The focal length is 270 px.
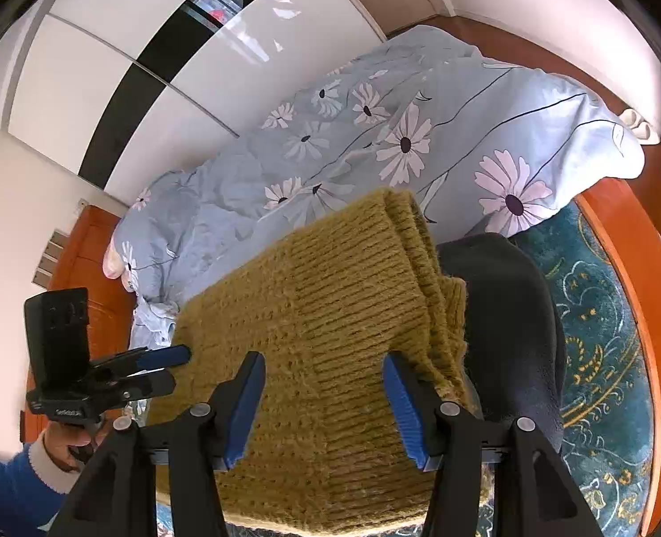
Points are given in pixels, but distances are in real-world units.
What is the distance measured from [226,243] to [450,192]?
0.653 m

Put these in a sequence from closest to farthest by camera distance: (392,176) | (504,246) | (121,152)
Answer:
1. (504,246)
2. (392,176)
3. (121,152)

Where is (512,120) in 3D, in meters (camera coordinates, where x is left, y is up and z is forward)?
(-0.254, 0.211, 0.276)

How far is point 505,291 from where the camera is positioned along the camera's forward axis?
0.177 meters

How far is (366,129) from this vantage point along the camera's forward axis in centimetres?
56.9

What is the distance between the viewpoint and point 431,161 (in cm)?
37.9

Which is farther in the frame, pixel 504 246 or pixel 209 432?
pixel 504 246

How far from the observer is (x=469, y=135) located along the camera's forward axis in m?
0.321

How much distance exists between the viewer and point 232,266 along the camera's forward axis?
2.275 feet

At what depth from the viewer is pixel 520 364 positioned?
144 mm

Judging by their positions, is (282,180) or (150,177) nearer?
(282,180)

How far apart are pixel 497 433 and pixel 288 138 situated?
0.915m

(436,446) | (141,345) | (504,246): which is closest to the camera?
(436,446)

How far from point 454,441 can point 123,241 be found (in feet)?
4.749

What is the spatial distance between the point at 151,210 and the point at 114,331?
30.13 inches

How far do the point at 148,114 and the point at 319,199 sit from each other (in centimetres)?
141.2

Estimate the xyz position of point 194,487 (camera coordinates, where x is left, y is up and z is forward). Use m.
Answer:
(0.031, -0.050, 0.041)

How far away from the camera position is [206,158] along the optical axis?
1.465 meters

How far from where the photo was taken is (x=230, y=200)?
89.6 cm

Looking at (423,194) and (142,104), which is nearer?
(423,194)

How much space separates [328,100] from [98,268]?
5.175 ft

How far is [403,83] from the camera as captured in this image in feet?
1.625

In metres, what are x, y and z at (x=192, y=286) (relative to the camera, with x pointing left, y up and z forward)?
(0.466, -0.054, 0.836)
